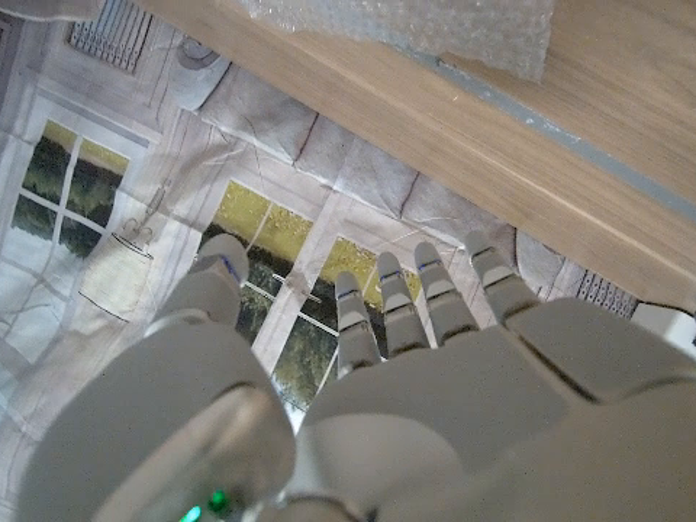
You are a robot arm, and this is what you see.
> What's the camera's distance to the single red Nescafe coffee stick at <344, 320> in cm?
This photo doesn't show any single red Nescafe coffee stick.
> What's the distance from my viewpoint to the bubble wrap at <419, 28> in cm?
Looks like 21.5 cm.
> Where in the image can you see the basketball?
I don't see any basketball in this image.
